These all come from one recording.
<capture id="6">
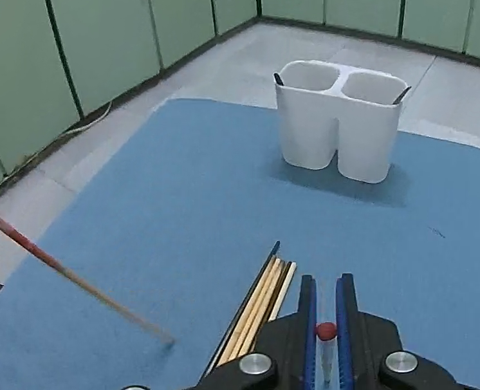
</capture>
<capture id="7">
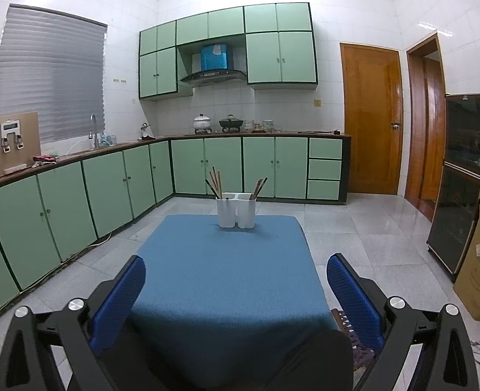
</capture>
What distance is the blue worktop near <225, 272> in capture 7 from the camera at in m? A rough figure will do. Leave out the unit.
0.62

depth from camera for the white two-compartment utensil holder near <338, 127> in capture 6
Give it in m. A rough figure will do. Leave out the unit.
0.45

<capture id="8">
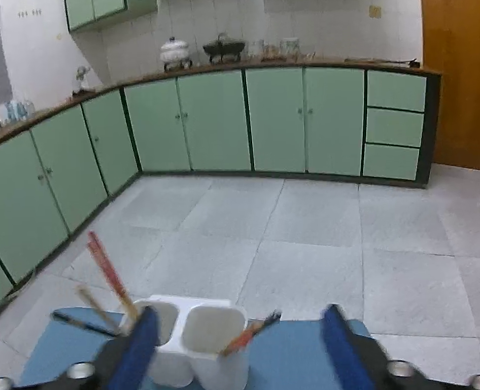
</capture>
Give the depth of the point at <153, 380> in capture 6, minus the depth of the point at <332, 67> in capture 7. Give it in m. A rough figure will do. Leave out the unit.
-2.09

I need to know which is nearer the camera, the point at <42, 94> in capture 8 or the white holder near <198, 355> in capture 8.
white holder near <198, 355> in capture 8

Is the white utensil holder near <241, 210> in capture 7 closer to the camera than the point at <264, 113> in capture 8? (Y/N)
Y

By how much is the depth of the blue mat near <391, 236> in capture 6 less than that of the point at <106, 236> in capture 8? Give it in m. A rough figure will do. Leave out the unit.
1.25

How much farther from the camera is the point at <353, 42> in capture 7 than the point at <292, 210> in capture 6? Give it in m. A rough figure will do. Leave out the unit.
1.75

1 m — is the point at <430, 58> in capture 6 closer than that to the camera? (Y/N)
N

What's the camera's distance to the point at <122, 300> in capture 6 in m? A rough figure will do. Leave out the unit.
0.40

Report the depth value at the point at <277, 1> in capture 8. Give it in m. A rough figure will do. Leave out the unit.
1.94

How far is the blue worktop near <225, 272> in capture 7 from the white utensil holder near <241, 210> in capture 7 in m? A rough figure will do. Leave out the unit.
0.30

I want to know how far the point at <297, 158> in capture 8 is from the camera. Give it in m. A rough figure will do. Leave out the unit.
1.96

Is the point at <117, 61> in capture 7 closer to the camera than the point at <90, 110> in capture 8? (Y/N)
N

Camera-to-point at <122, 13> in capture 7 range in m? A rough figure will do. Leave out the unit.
1.99

